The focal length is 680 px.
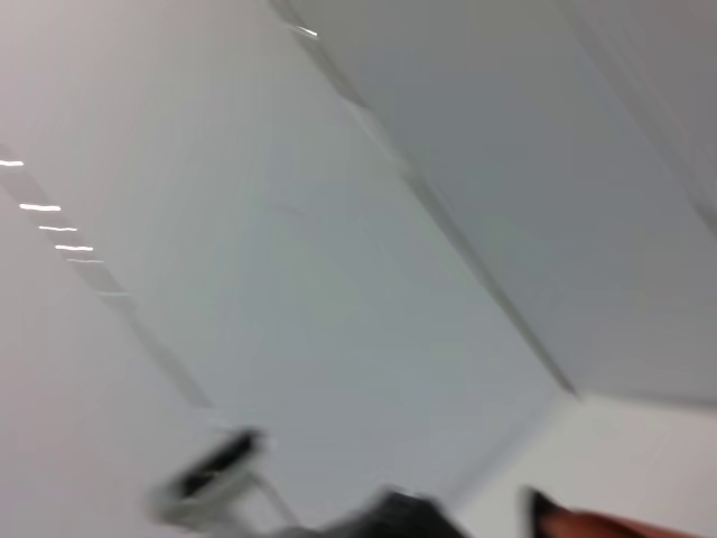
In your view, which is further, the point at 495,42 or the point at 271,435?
the point at 271,435

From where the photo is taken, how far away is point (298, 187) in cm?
84.0

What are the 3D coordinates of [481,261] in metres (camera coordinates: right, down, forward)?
(0.149, -0.012, 0.880)

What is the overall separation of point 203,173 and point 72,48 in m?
0.198

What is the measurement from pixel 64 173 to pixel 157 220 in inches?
4.38

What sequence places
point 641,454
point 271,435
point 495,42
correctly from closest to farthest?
point 495,42
point 641,454
point 271,435

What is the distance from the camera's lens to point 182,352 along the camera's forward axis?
31.26 inches

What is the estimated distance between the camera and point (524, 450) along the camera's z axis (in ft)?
2.920

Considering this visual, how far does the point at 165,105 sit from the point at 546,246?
18.39 inches

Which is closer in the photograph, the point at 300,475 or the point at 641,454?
the point at 641,454

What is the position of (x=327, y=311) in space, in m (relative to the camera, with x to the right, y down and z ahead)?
(-0.048, 0.050, 0.844)

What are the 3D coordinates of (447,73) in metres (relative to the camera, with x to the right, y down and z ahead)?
(0.083, -0.201, 0.692)

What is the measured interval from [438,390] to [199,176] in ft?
1.319

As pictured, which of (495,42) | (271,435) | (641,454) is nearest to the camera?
(495,42)

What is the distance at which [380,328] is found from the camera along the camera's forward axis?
86.2 centimetres

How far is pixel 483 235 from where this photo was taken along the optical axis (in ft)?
2.707

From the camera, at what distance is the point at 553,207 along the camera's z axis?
2.256 feet

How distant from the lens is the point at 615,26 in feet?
1.593

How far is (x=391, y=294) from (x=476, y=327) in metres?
0.127

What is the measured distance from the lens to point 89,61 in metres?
0.783

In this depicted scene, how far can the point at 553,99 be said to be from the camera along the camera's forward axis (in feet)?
1.931

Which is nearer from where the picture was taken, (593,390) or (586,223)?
(586,223)

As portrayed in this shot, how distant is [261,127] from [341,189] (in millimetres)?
123
